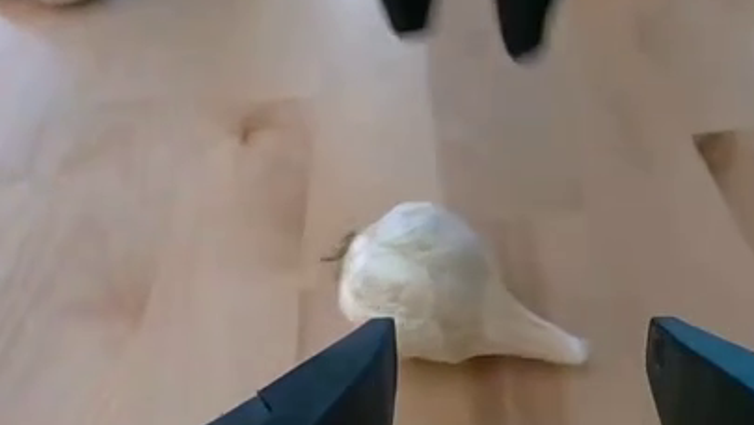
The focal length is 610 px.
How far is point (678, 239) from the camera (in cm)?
19.2
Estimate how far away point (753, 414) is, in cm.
7.3
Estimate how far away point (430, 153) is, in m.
0.221
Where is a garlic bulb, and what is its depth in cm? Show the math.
Pixel: (423, 287)
Opposite edges: (404, 357), (498, 264)
Apparent size = sqrt((498 - 404)^2 + (357 - 264)^2) = 132 px
Physical size ≈ 3.4 cm
Depth = focal length * physical size / apparent size = 610 * 3.4 / 132 = 15.7 cm
